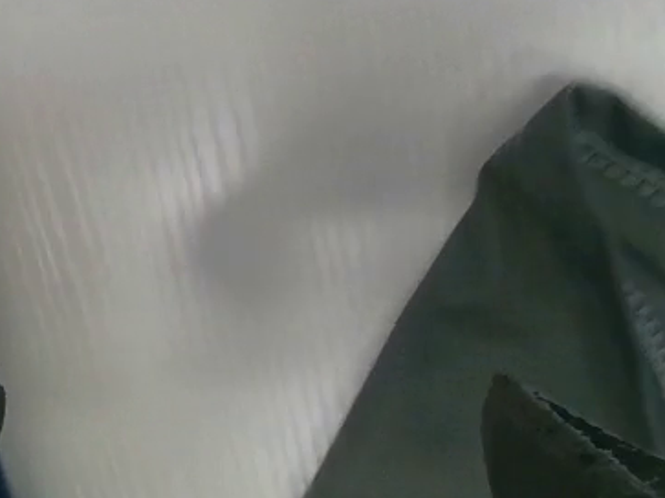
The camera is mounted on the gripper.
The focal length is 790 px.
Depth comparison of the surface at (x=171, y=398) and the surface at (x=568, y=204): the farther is the surface at (x=171, y=398).
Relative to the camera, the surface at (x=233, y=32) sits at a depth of 18 cm.
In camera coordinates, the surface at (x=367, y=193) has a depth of 18 cm.
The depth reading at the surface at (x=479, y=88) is 17 cm.
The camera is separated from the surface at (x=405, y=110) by 17 cm.
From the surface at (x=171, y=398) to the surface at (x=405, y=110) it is 10 cm.
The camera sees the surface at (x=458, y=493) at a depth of 19 cm.
